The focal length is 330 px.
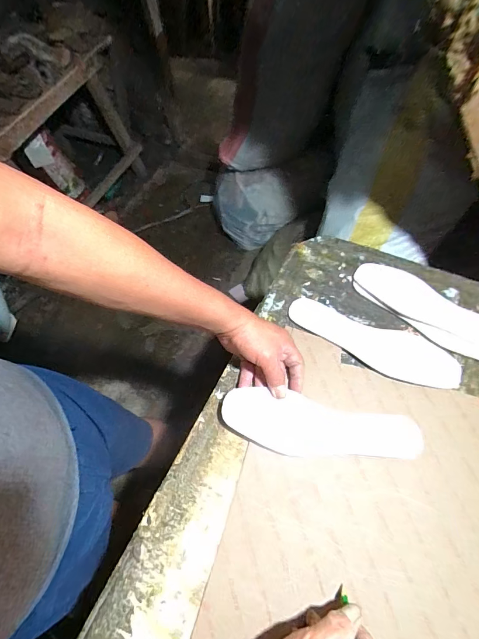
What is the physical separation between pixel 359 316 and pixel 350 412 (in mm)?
153

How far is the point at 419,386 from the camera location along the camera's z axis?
45.0 centimetres

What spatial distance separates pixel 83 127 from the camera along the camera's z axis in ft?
5.493

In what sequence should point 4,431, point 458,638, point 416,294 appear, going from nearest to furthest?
point 4,431 → point 458,638 → point 416,294

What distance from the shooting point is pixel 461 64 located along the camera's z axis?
0.367 metres

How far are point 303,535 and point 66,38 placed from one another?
1.873m

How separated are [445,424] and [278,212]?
3.424 feet

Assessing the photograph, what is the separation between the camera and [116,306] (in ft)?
1.169

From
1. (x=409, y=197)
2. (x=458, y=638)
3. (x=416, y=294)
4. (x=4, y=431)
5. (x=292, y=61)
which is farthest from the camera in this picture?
(x=292, y=61)

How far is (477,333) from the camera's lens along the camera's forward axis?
478 mm

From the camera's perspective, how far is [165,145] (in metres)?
1.727

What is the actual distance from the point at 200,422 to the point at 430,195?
0.662 meters

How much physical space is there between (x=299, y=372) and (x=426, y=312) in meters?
0.226

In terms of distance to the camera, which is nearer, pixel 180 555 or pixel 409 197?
pixel 180 555

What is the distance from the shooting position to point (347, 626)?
0.299 metres

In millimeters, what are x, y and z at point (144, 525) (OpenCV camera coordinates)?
(-113, 246, 390)

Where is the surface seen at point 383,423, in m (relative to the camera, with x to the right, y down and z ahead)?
(0.189, 0.136, 0.429)

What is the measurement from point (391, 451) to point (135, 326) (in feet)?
3.717

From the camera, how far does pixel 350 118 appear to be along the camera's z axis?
100.9 centimetres

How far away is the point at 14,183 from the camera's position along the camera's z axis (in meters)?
0.257

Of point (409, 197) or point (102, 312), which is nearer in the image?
point (409, 197)

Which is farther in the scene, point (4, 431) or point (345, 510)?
point (345, 510)

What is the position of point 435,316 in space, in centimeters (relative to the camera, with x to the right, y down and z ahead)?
(29.8, -0.4, 49.8)
